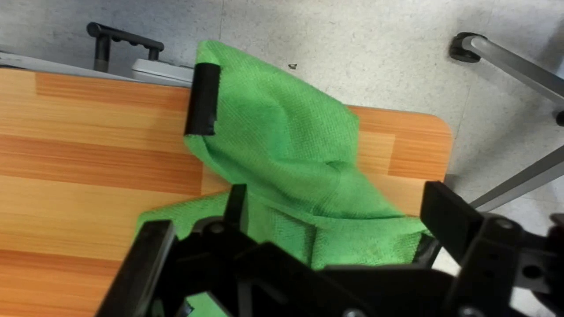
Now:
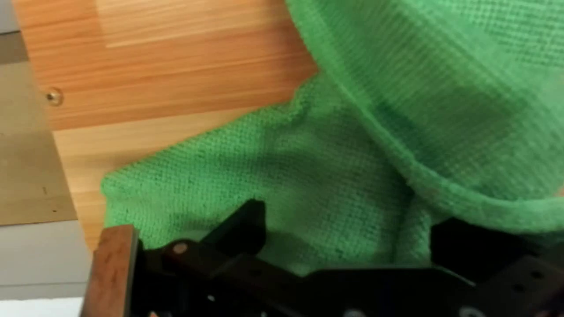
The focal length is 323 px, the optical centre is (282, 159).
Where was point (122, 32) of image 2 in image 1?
out of view
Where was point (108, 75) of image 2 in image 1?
out of view
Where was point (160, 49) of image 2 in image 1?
out of view
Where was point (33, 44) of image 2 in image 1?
out of view
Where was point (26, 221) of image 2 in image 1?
out of view
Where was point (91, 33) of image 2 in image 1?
out of view
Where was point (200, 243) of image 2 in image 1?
on the gripper
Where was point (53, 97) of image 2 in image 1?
out of view
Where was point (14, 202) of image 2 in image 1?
out of view
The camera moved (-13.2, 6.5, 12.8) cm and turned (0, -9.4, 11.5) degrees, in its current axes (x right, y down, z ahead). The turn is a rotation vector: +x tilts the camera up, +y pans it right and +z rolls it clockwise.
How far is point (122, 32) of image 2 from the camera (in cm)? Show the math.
Match in image 1: out of view, so can't triangulate
Estimated depth ≈ 14.0 cm
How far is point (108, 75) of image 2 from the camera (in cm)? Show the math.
Match in image 1: out of view, so can't triangulate
Estimated depth ≈ 14.5 cm
